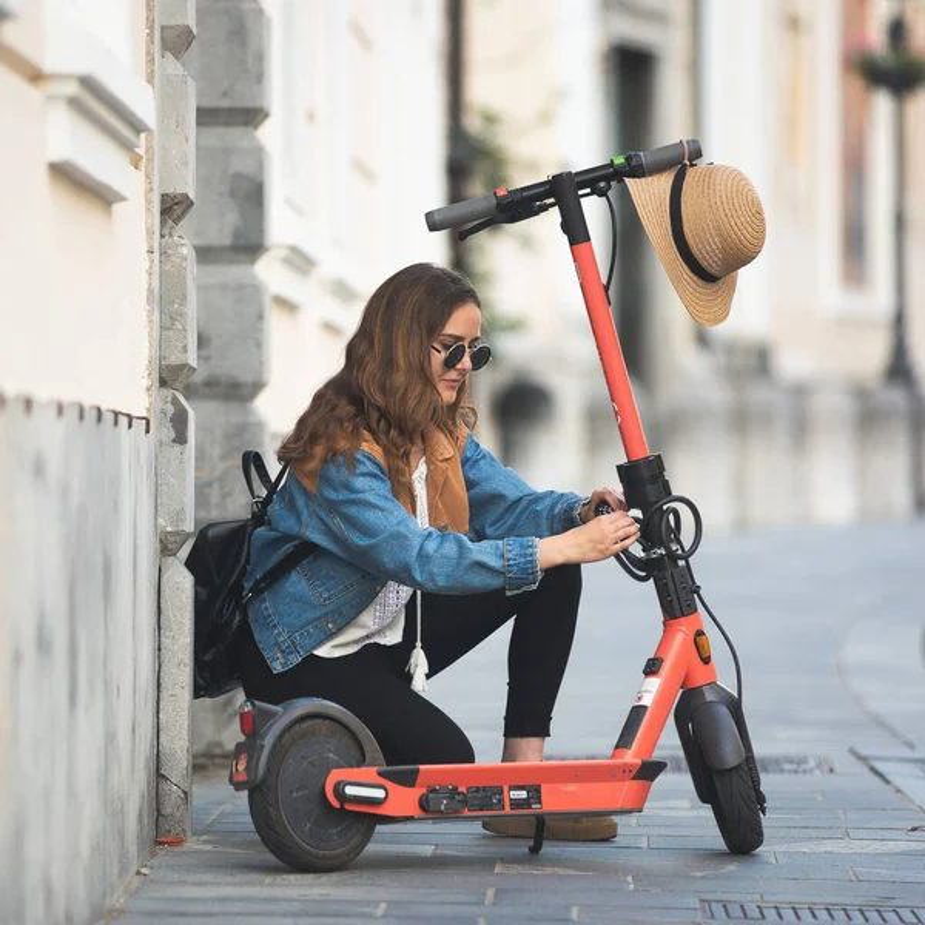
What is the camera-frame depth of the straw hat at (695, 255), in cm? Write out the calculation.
Edge pixels: (648, 176), (722, 323)
True size across the line of sight ≈ 34.8 cm
Apparent size = √((722 - 648)² + (323 - 176)²) = 165 px
Focal length ≈ 3630 px
Distance = focal length · true size / apparent size = 3630 · 34.8 / 165 = 765.6 cm
